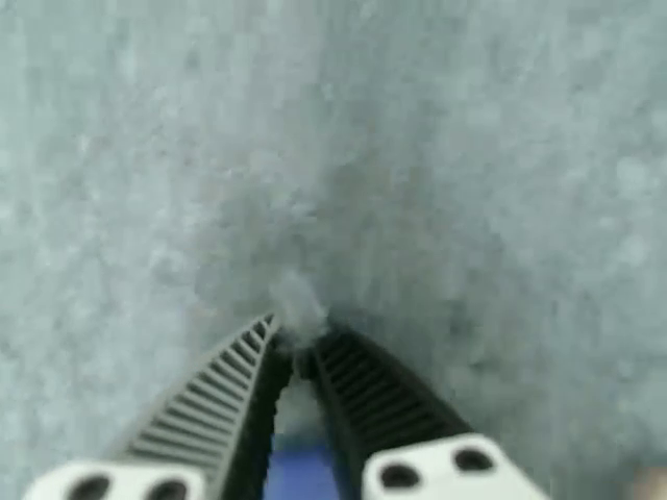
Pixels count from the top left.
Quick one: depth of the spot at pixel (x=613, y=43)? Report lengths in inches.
Depth: 3.7 inches.
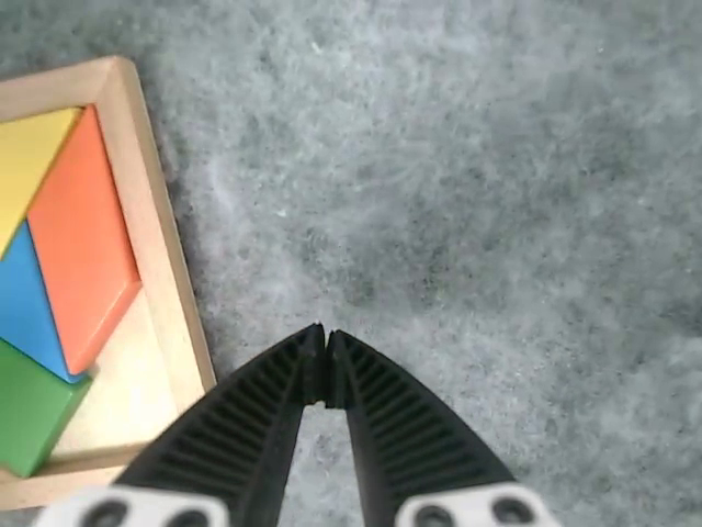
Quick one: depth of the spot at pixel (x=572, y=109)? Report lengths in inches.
Depth: 5.2 inches.
